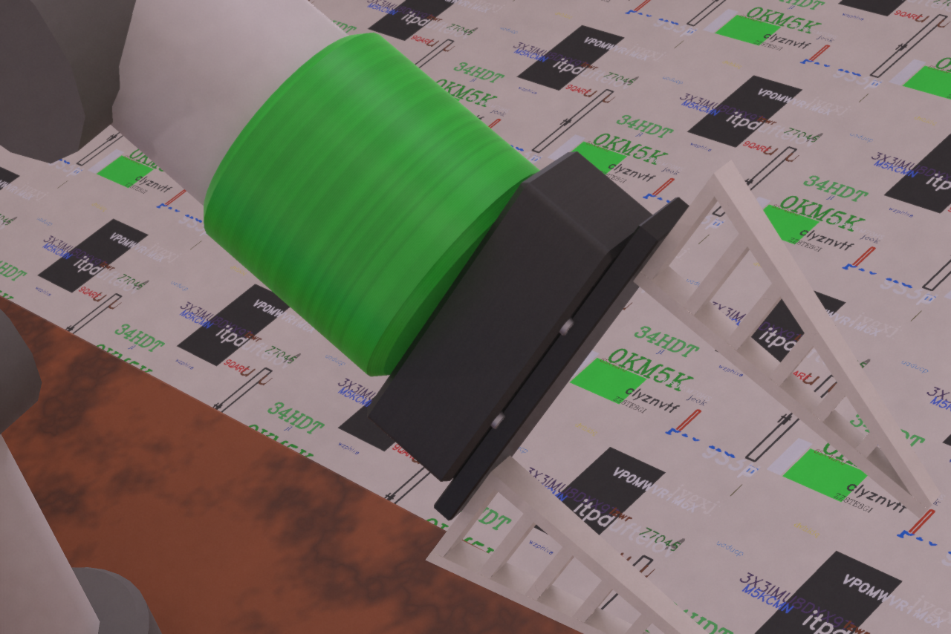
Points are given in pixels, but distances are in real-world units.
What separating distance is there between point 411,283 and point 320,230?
26mm

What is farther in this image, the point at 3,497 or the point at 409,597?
the point at 409,597

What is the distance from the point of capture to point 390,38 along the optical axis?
101.79 inches

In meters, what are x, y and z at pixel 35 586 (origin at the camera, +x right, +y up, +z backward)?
(-0.173, -0.106, -0.909)

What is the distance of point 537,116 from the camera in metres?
2.382

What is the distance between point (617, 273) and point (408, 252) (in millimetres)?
49

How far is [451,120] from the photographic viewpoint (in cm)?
55.8

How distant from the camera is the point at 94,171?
2.533 metres

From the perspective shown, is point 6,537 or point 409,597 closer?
point 6,537

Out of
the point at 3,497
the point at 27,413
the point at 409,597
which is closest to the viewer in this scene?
the point at 3,497

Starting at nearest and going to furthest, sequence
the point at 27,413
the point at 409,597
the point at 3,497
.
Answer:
the point at 3,497 → the point at 409,597 → the point at 27,413

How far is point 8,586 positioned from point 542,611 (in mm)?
369

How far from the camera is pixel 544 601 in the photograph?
591mm

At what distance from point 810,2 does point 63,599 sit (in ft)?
5.364

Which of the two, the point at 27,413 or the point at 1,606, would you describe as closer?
the point at 1,606

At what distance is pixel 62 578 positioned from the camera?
0.923 meters

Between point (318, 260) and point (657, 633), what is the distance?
1264 millimetres

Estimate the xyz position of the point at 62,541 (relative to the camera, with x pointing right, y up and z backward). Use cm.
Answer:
(-19.0, -10.3, -105.8)

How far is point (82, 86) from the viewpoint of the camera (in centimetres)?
55.6

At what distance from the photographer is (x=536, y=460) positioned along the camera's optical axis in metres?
1.967

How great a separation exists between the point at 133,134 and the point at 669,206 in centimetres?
13.7

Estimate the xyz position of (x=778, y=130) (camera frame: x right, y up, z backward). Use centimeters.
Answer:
(29.5, 18.2, -224.9)

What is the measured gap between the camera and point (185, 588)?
101.1cm
